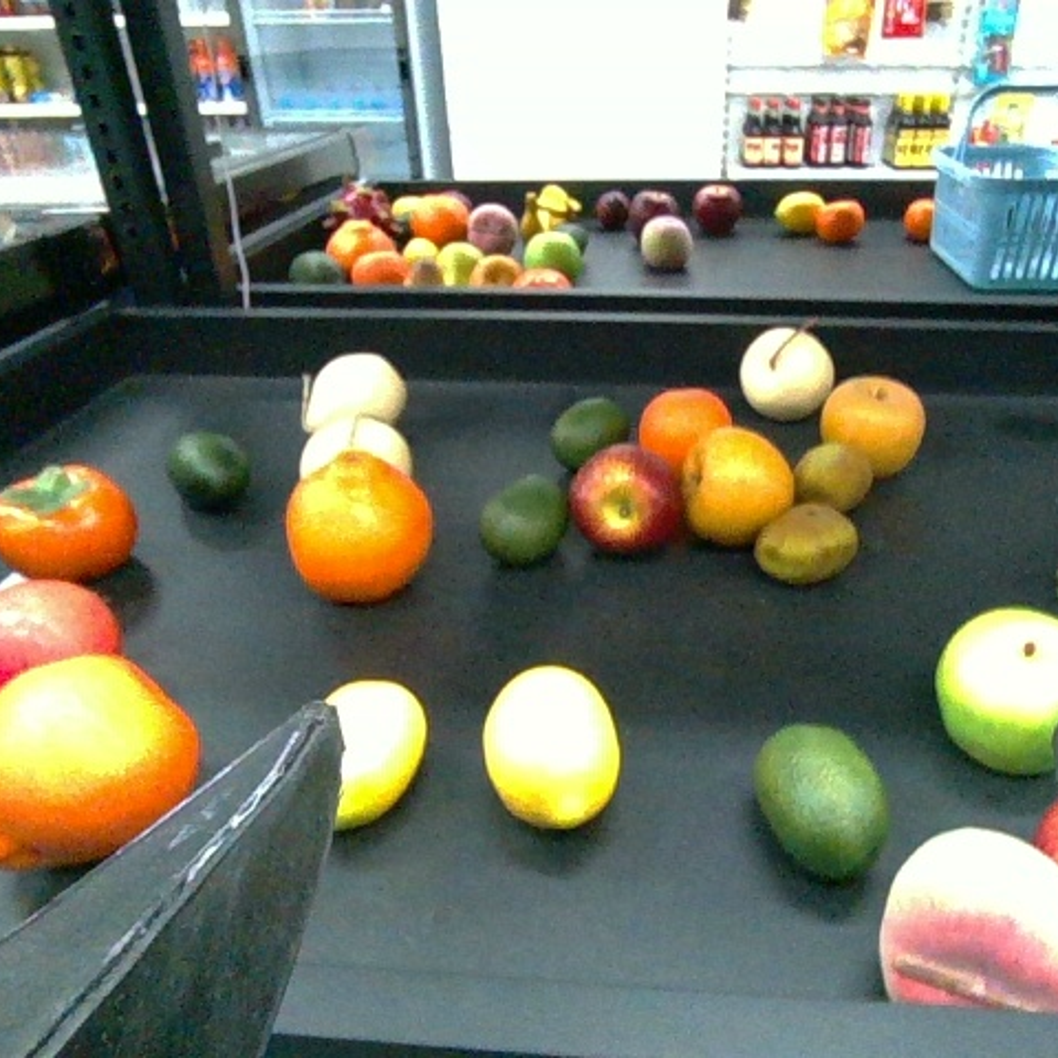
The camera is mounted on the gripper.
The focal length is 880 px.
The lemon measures 2.7 inches across.
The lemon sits 16.8 inches from the camera.
